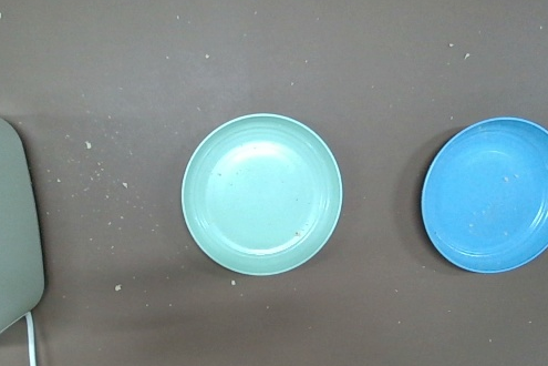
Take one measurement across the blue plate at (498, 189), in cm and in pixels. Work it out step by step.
Real size ≈ 19.9 cm
Opposite edges: (497, 118), (497, 272)
Size in pixels = 272 - 118 = 154 px
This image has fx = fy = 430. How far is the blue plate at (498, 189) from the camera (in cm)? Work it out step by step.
Distance from the camera = focal length · real size / size in pixels = 430 · 19.9 / 154 = 55.6 cm
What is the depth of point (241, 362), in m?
0.592
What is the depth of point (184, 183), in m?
0.525
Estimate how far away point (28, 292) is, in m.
0.498
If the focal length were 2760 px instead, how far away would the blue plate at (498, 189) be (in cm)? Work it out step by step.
Distance from the camera = focal length · real size / size in pixels = 2760 · 19.9 / 154 = 356.6 cm
